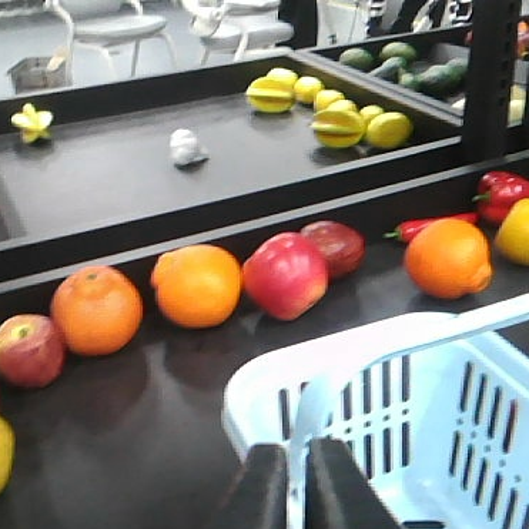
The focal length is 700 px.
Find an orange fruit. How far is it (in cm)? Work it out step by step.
Pixel: (96, 305)
Edges: (77, 272), (119, 348)
Apparent size = √((119 − 77)² + (348 − 272)²) = 87 px
True size ≈ 8.9 cm
Depth = focal length × true size / apparent size = 700 × 8.9 / 87 = 71.6 cm
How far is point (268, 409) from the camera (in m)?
0.48
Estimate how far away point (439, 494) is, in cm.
55.4
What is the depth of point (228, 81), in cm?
157.2
